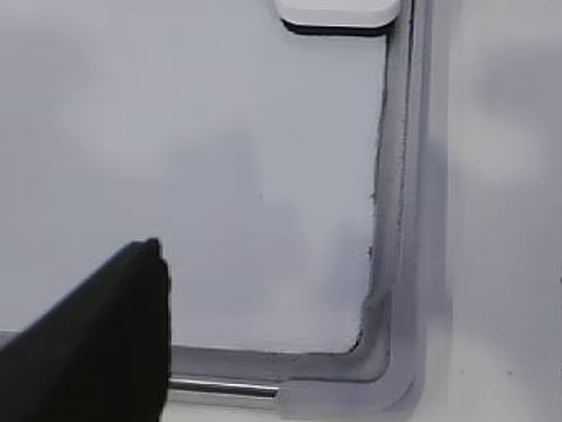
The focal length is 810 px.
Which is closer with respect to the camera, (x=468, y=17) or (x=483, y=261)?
(x=483, y=261)

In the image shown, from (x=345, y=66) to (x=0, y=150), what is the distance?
0.153 metres

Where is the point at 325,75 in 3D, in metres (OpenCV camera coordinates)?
(0.020, -0.062, 0.365)

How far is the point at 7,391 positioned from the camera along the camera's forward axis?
0.279ft

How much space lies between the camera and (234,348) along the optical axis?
30.8 cm

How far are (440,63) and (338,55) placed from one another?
0.049 metres

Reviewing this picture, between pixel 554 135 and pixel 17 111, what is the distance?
0.239 meters

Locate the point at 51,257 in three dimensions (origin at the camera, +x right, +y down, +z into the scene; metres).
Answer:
(-0.089, 0.018, 0.337)

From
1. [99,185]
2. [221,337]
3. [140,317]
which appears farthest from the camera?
[99,185]

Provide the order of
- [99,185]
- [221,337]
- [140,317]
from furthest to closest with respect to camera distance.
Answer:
[99,185], [221,337], [140,317]

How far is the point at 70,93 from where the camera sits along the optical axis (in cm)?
37.4

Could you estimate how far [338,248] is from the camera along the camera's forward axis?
0.324 metres

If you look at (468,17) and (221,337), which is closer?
(221,337)

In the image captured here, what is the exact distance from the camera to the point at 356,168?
34.0 cm

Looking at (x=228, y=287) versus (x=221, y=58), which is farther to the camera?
(x=221, y=58)

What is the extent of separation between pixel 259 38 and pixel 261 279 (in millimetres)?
122

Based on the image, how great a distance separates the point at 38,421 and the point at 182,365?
8.91 inches

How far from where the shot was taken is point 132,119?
365mm

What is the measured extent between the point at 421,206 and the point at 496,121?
5.7 cm

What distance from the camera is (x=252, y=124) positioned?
357 millimetres

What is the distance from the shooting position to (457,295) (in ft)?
1.054

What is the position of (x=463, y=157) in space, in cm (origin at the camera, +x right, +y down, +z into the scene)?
(8.0, -2.3, 34.9)

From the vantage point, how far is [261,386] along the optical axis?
0.296 metres
